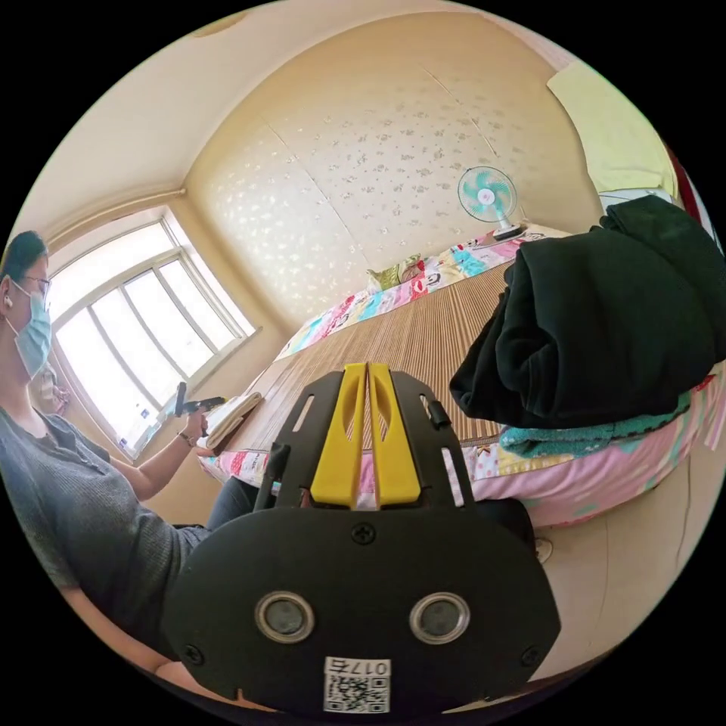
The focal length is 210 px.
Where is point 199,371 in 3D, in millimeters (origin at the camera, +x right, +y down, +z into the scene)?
(-1802, 3, 1921)

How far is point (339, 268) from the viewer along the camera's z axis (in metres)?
2.02

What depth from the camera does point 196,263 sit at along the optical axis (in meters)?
2.01

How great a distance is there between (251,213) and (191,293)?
3.993ft

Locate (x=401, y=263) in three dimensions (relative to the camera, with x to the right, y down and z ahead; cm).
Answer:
(32.0, -89.9, 162.6)

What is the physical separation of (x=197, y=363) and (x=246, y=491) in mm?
2021

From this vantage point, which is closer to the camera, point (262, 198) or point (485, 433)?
point (485, 433)

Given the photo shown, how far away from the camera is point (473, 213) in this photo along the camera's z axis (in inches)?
48.21

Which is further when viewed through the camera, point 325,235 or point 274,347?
point 274,347

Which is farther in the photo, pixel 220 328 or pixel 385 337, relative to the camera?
pixel 220 328

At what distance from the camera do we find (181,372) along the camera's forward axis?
1.76m

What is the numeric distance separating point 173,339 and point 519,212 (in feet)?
11.55

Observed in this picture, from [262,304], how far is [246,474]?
2477mm

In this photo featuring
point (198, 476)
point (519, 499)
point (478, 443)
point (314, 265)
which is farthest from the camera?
point (314, 265)

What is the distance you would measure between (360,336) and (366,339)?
0.08 metres

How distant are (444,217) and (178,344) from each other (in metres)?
2.92

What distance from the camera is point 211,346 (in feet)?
7.02

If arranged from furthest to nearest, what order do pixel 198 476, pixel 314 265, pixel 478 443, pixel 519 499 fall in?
1. pixel 314 265
2. pixel 198 476
3. pixel 478 443
4. pixel 519 499

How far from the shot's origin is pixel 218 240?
207.8 centimetres

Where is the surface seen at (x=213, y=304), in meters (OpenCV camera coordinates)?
(-1.926, -0.859, 2.252)

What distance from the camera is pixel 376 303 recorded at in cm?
151.6

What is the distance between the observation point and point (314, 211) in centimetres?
167.2

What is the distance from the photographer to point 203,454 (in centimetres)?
104.1
